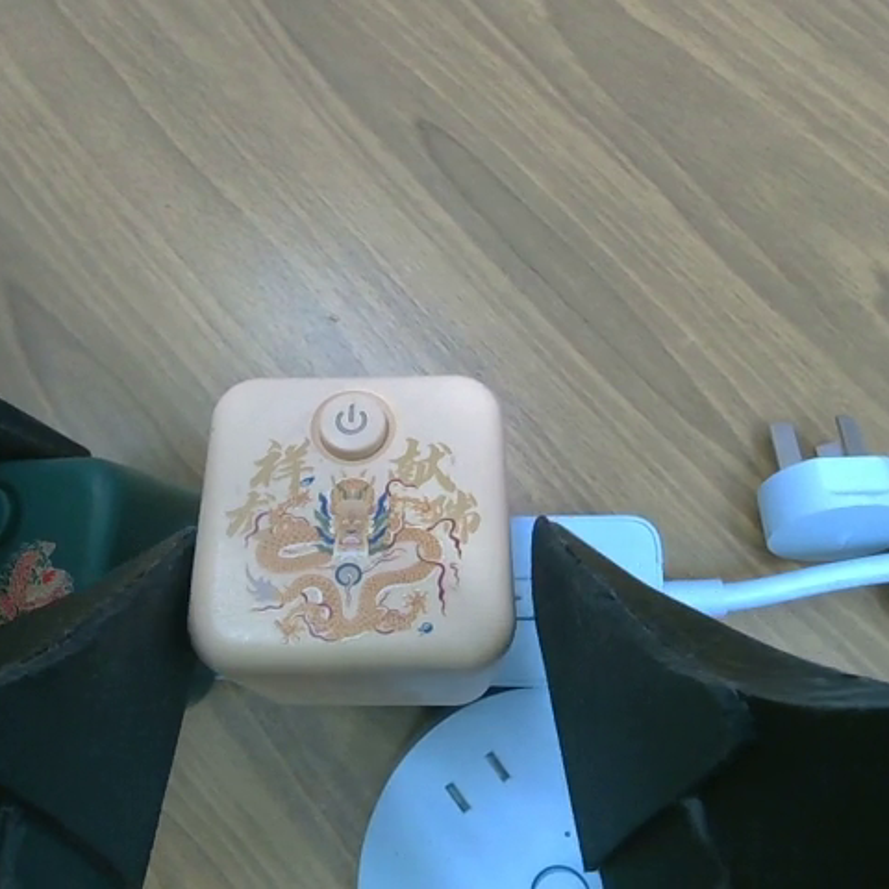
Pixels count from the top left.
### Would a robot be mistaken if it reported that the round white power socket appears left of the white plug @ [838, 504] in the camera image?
no

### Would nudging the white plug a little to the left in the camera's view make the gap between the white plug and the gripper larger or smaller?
smaller

